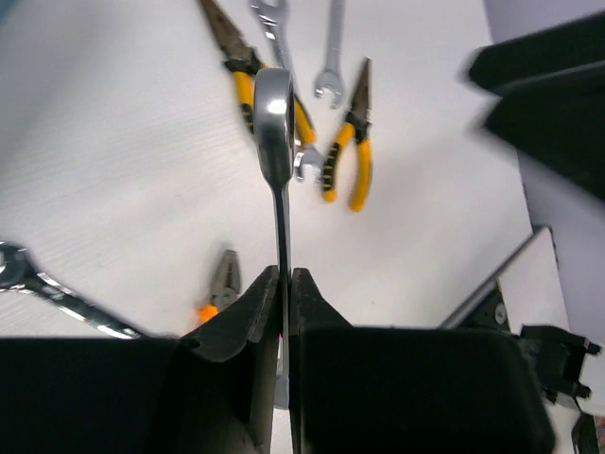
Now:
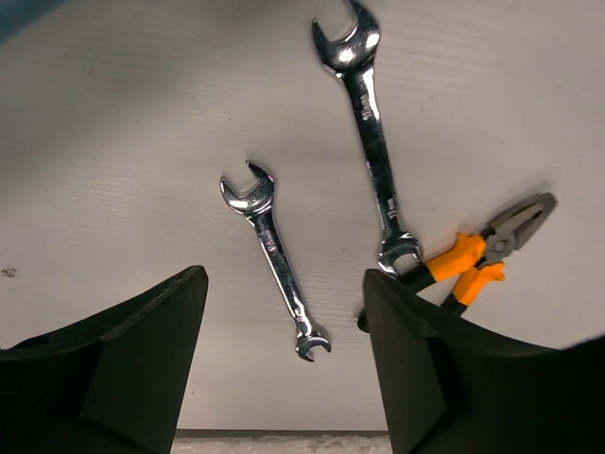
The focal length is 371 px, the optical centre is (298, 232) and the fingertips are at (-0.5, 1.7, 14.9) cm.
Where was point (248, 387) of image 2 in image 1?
out of view
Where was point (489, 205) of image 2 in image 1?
[200, 282]
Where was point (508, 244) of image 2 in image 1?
[230, 295]
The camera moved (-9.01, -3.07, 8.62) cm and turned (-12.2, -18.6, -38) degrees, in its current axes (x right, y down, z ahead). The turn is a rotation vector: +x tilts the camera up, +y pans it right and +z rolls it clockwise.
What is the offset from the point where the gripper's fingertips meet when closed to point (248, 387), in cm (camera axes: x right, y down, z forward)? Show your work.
Match in image 1: out of view, so can't triangulate
Depth ~ 27.2 cm
Right of the camera = (x - centre x) * depth / focal length = (248 - 298) * 27.2 / 371 = -3.7 cm
Down from the camera = (y - centre y) * depth / focal length = (387 - 232) * 27.2 / 371 = 11.4 cm
From the fingertips = (right, down, depth) - fingertips = (-3.7, 11.4, 27.2) - (-0.5, 1.7, 14.9) = (-3.2, 9.7, 12.3) cm
If I closed now, would that point be between the fingertips? no
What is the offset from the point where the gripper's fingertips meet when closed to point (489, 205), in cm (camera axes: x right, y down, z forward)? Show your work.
Match in image 1: (200, 282)
Lens distortion: small
Without the rotation = (200, 282) rotated by (12.2, 18.6, 38) degrees = (330, 177)
Shift in x = 330 - 489 = -159 px
Pixels from centre = 330 - 298 = 32 px
Depth = (focal length * move right - pixels from centre * move ahead) / shift = (371 * (-9.01) - 32 * 8.62) / (-159) = (-3342.71 - 275.84) / (-159) = -3618.55 / (-159) = 22.8 cm
Right of the camera = (x - centre x) * depth / focal length = (489 - 298) * 22.8 / 371 = 11.7 cm
Down from the camera = (y - centre y) * depth / focal length = (205 - 232) * 22.8 / 371 = -1.7 cm
From the fingertips = (right, down, depth) - fingertips = (11.7, -1.7, 22.8) - (-0.5, 1.7, 14.9) = (12.2, -3.4, 7.9) cm
If I closed now, would that point be between the fingertips? no
